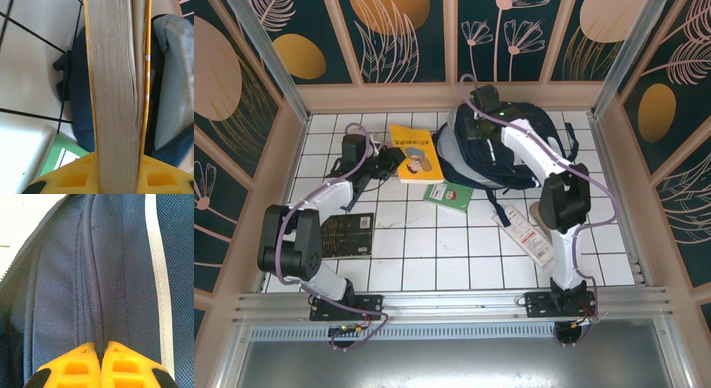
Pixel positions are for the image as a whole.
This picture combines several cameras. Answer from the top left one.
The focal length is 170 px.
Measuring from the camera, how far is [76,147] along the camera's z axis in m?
0.26

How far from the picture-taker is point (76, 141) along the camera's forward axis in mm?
279

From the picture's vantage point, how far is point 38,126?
0.740ft

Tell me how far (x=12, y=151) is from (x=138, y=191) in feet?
0.60

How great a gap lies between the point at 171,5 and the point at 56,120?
16.35 inches

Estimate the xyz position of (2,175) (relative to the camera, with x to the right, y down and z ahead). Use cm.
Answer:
(-10.1, 8.3, 19.0)

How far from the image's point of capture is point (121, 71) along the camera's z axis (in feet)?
0.17

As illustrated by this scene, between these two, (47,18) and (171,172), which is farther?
(47,18)

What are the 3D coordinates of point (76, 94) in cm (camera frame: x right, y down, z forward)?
(-2.9, -0.3, 24.8)

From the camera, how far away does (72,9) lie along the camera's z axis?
0.28 metres

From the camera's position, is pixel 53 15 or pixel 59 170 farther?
pixel 53 15

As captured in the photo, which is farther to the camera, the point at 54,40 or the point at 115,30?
the point at 54,40

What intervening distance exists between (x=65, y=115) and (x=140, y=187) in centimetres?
21.3

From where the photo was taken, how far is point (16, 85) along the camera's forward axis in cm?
20.5

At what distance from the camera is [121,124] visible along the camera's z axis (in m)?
0.05

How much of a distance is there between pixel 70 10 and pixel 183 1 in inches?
12.54

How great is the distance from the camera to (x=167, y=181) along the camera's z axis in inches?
2.39
